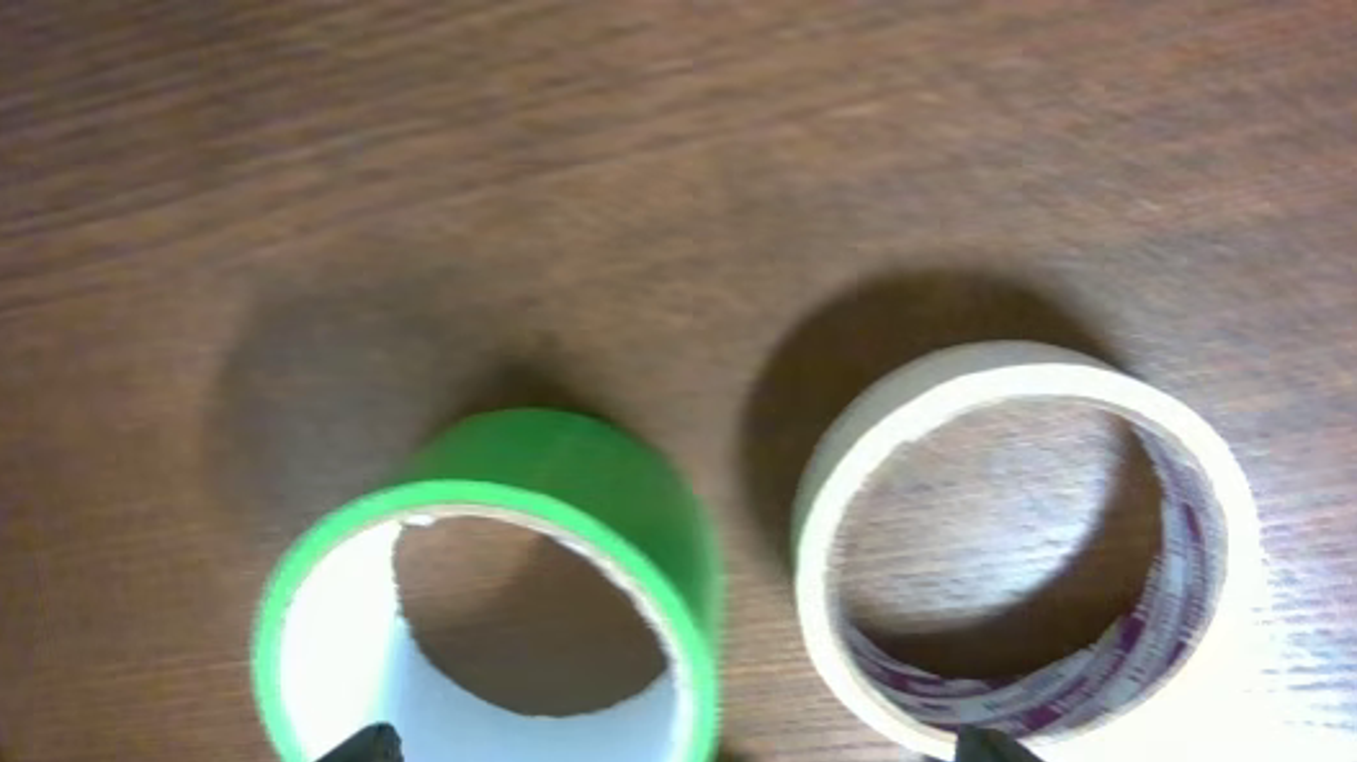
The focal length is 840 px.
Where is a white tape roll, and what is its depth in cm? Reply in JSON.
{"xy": [1080, 693], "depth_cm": 18.8}
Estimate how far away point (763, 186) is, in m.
0.172
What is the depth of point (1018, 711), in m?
0.190
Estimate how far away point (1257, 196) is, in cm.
16.6
